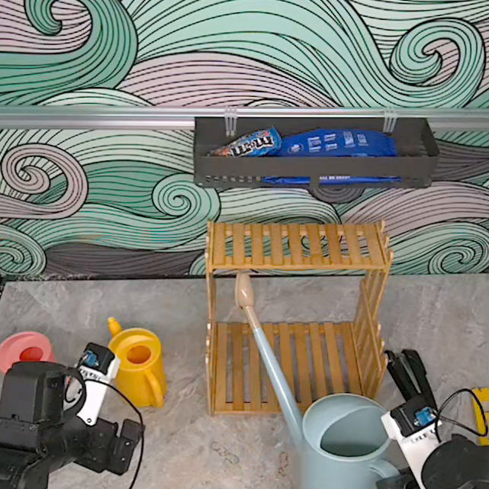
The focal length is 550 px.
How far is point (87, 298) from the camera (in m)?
1.203
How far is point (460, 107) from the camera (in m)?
0.971
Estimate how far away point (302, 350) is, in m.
1.094
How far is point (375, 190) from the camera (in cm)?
111.3
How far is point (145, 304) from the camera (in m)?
1.208
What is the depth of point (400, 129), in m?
0.964
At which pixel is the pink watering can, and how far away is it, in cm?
(24, 345), 96.9 cm
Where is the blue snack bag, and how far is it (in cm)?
(338, 141), 93.4 cm
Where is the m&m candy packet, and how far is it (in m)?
(267, 143), 0.932 m
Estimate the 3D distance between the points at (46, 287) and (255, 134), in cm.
58.5
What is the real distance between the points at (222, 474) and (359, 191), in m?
0.614
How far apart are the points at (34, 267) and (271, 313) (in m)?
0.545
